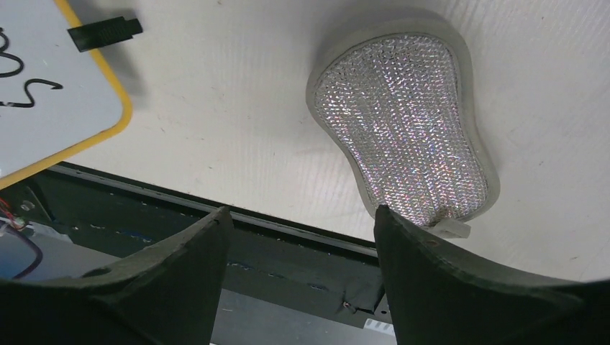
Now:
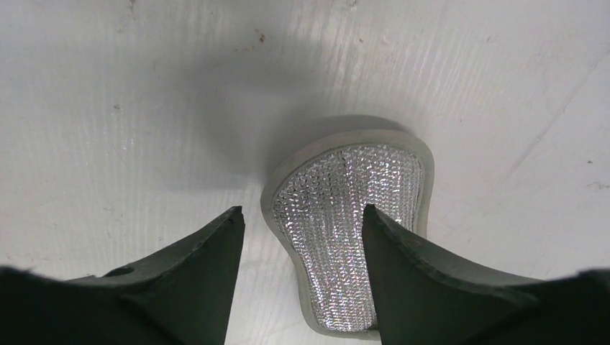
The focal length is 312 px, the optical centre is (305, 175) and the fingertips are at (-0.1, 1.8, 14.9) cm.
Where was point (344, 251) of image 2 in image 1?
[390, 145]
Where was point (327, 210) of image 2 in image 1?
[361, 104]
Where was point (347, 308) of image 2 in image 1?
[401, 201]
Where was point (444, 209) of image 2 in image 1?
[511, 123]
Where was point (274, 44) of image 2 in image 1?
out of view
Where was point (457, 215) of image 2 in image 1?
[527, 132]
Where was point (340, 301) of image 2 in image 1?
[393, 194]
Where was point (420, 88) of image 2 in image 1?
out of view
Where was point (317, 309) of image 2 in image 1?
[374, 201]
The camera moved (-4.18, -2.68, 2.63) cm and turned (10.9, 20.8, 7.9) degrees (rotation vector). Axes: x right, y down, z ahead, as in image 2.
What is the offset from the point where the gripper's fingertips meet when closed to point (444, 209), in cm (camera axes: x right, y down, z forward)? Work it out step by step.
Same point in image 1: (511, 123)
Lens distortion: small
With the camera's turn undone = (511, 123) rotated by (-10.9, -20.8, -7.9) degrees = (369, 170)
Disparity in x = 369 - 444 = -75 px
Pixels from centre = 369 - 305 = 64 px
Depth = (focal length * move right - pixels from centre * move ahead) / disparity = (312 * (-4.18) - 64 * 2.63) / (-75) = (-1304.16 - 168.32) / (-75) = -1472.48 / (-75) = 19.6 cm
Right of the camera = (x - centre x) * depth / focal length = (444 - 305) * 19.6 / 312 = 8.7 cm
Down from the camera = (y - centre y) * depth / focal length = (209 - 175) * 19.6 / 312 = 2.1 cm
Offset = (right, down, depth) - fingertips = (8.7, 2.1, 19.6) - (-0.1, 1.8, 14.9) = (8.8, 0.3, 4.7) cm
Between the fingers? no
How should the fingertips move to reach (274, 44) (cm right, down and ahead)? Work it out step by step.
Same point in image 1: out of view, so can't triangulate
Depth ≈ 14.2 cm
Right of the camera = (x - centre x) * depth / focal length = (274 - 305) * 14.2 / 312 = -1.4 cm
Down from the camera = (y - centre y) * depth / focal length = (44 - 175) * 14.2 / 312 = -6.0 cm
Offset = (right, down, depth) - fingertips = (-1.4, -6.0, 14.2) - (-0.1, 1.8, 14.9) = (-1.3, -7.8, -0.7) cm
Between the fingers? no
